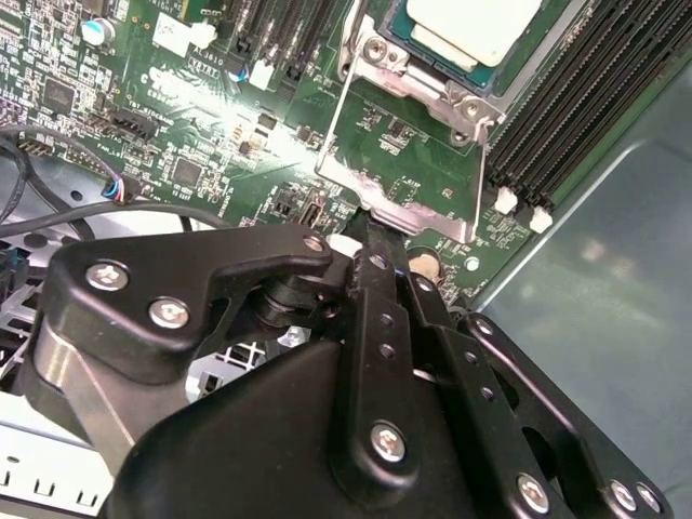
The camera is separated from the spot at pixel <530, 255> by 21.4 centimeters.
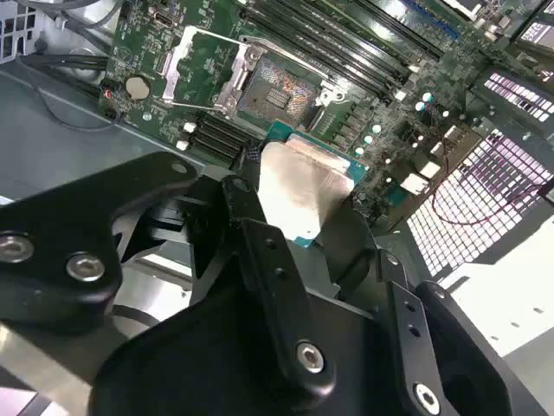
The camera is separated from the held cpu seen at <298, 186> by 14.9 centimeters.
